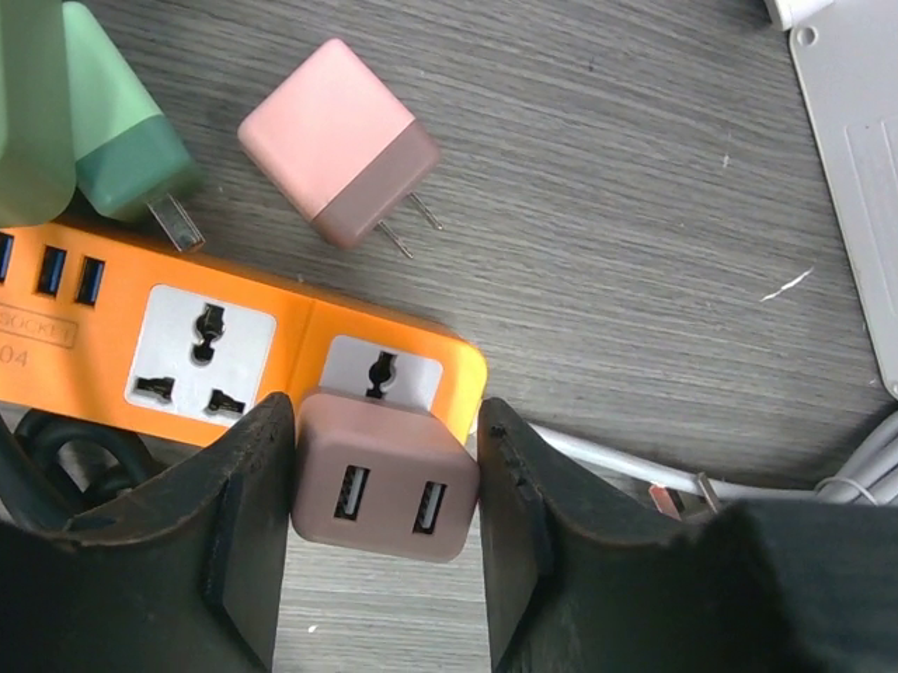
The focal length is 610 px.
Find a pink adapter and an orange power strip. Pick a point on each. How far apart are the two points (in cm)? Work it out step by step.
Pink adapter: pixel (336, 140), depth: about 16.6 cm
Orange power strip: pixel (136, 337), depth: about 15.4 cm
Offset in the image plane: about 7.3 cm
Depth offset = 16.6 - 15.4 = 1.2 cm
Total distance = sqrt(offset in the image plane^2 + depth offset^2) = sqrt(7.3^2 + 1.2^2) = 7.4 cm
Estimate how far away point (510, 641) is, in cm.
9.9
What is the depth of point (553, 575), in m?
0.07
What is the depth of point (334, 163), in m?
0.17
